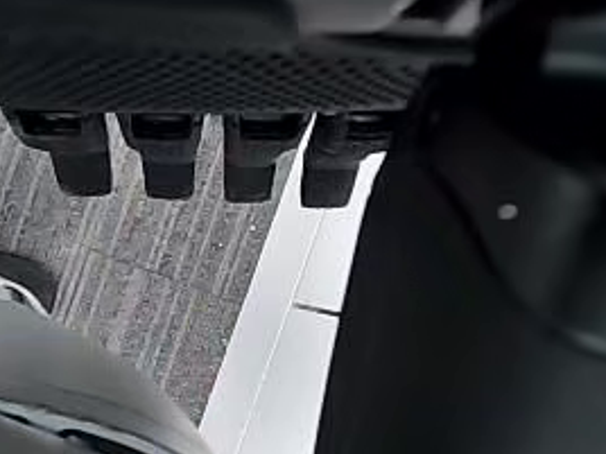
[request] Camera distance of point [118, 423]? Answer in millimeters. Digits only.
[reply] 90
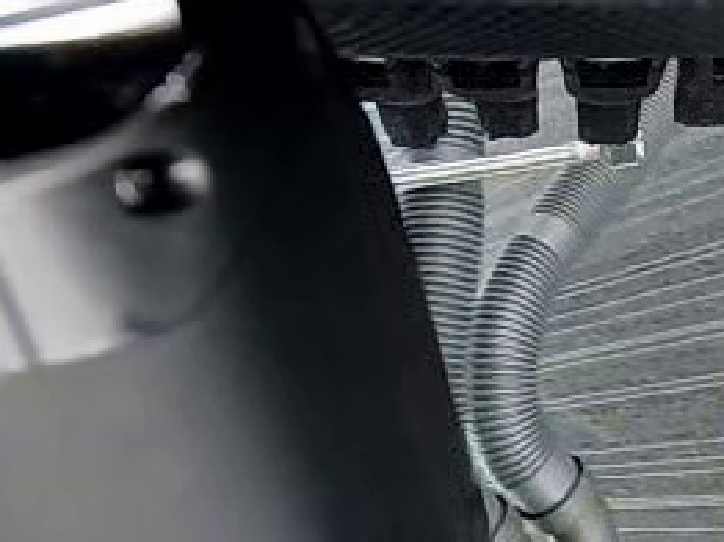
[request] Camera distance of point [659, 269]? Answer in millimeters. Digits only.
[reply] 738
